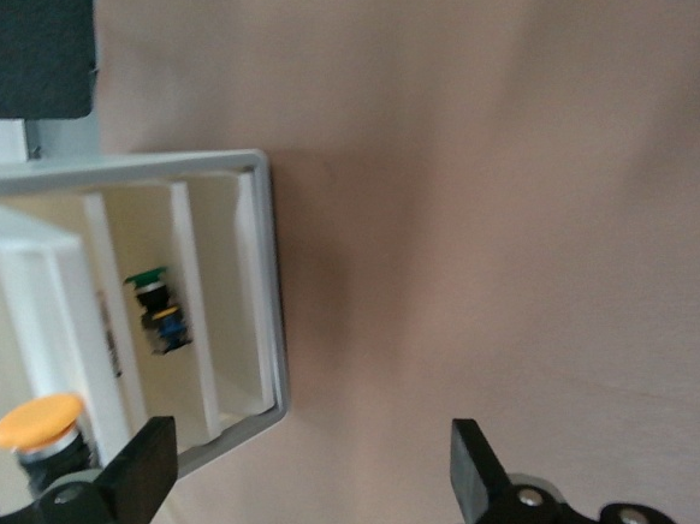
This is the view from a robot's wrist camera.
Prompt: Where is the orange-yellow button at (41,420) left-right relative to the gripper fingers, and how far?
Response: 18.1 centimeters left

Prompt: What's the range from the camera to the orange-yellow button at (41,420)?
Response: about 29.3 centimeters

